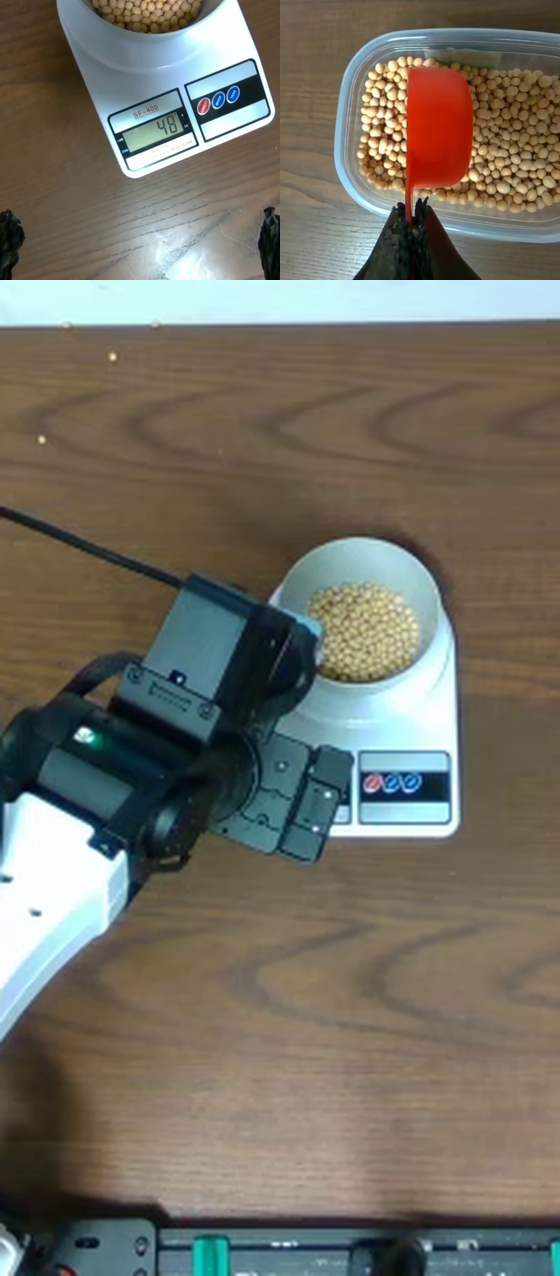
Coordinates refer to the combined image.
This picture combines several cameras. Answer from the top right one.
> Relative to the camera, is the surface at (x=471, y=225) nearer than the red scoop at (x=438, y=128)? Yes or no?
No
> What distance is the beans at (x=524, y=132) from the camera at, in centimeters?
17.3 centimeters
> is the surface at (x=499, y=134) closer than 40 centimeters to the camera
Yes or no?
Yes
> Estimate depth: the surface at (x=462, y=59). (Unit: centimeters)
16.4 centimeters
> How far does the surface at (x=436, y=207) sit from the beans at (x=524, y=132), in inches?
3.0 inches
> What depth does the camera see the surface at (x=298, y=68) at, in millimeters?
243 millimeters
